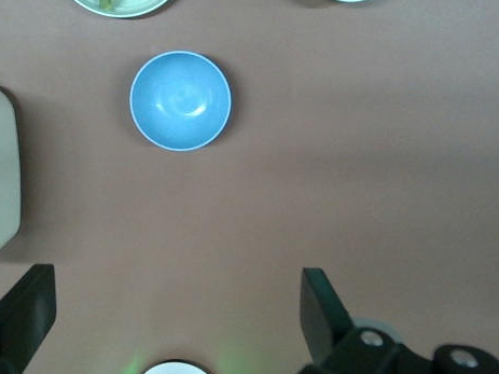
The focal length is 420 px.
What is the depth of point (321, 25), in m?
0.578
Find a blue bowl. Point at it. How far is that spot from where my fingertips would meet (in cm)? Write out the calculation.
Where the fingertips would meet: at (178, 290), depth: about 16.4 cm
Blue bowl: at (181, 91), depth: about 59.1 cm
Forward = object depth - fingertip depth = 59.1 - 16.4 = 42.7 cm
Right of the fingertips: about -2.3 cm
Down from the fingertips: about -12.1 cm
Total distance = sqrt(forward^2 + right^2 + down^2) = sqrt(42.7^2 + (-2.3)^2 + (-12.1)^2) = 44.4 cm
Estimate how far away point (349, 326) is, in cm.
11.5
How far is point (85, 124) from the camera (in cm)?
62.7
